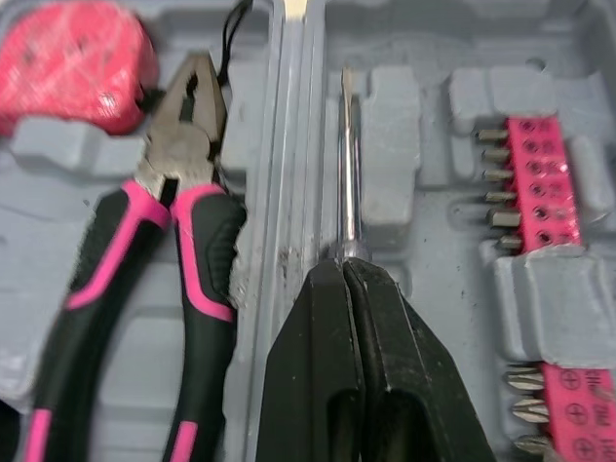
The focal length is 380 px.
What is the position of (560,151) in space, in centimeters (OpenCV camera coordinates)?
(7.9, -2.5, 12.0)

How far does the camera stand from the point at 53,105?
13.4 centimetres

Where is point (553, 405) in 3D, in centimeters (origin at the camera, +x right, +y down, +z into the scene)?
(6.1, 4.4, 9.5)

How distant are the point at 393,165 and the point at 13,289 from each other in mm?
128

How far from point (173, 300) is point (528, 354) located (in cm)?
10.3

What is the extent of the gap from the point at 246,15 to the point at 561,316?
0.493ft

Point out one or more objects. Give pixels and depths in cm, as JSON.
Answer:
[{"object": "slim screwdriver", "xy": [349, 163], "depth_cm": 12.4}]

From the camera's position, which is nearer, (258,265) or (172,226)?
(258,265)

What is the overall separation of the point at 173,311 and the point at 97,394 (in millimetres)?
31

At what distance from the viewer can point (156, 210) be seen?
4.72 inches

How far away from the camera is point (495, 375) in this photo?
0.11 meters

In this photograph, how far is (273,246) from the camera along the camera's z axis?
0.11 meters

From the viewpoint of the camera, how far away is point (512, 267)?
0.11 metres

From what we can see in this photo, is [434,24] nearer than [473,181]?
No

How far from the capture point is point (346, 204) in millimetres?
119

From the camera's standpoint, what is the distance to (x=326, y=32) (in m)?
0.14

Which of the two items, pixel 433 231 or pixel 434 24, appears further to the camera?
pixel 434 24

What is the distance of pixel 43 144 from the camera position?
132 millimetres
